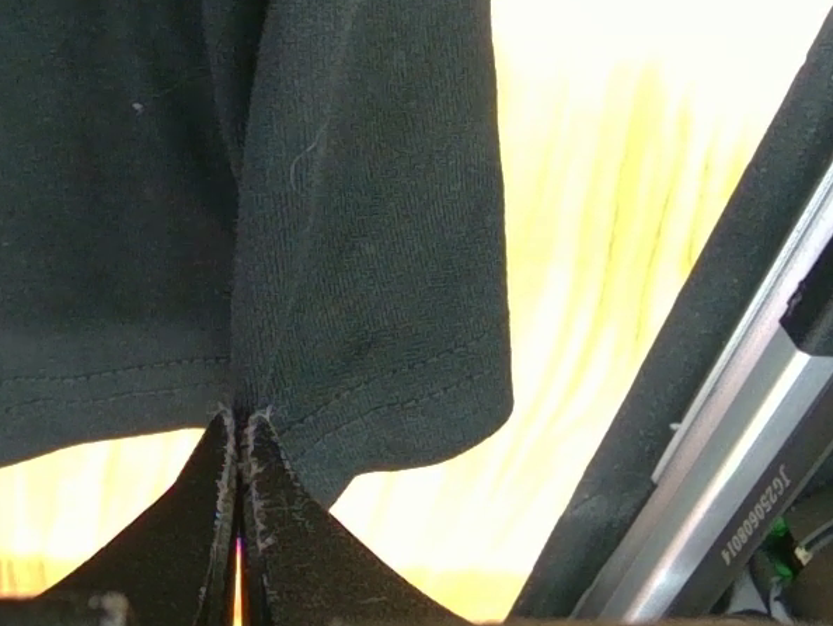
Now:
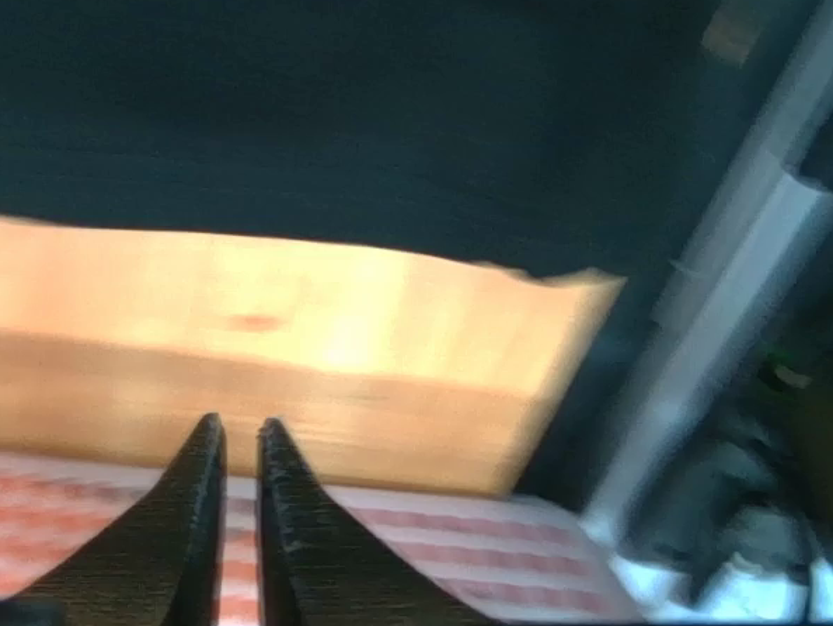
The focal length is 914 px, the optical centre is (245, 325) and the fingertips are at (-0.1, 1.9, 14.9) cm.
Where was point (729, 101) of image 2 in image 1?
[729, 261]
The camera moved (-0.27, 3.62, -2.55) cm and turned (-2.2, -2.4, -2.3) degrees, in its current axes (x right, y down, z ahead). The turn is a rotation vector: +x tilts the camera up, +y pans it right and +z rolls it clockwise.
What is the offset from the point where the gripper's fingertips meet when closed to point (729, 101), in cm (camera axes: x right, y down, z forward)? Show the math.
Match in image 1: (729, 261)
Lens distortion: small
Without the rotation = (729, 261) rotated by (2.2, 2.4, 2.3) degrees = (784, 245)
Shift in y = 245 − 101 = 144 px
Pixels from centre = 245 − 325 = -80 px
Depth = (focal length × move down − pixels from centre × move ahead) / shift = (914 × 3.62 − (-80) × (-2.55)) / 144 = (3308.68 − 204) / 144 = 3104.68 / 144 = 21.6 cm
Right of the camera ≈ 11.6 cm
Down from the camera ≈ -5.3 cm
Offset = (right, down, depth) − fingertips = (11.6, -5.3, 21.6) − (-0.1, 1.9, 14.9) = (11.7, -7.2, 6.7) cm
Between the fingers? no
